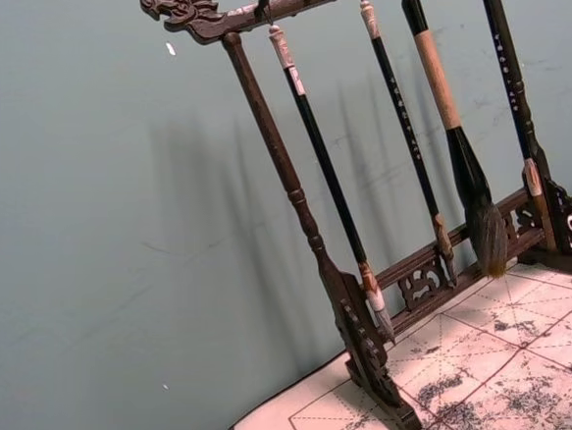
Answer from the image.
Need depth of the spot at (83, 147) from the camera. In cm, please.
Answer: 45.0
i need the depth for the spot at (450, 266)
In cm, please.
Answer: 44.4
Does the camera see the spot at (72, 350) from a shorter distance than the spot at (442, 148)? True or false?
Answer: true
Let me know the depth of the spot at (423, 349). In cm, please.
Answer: 47.9
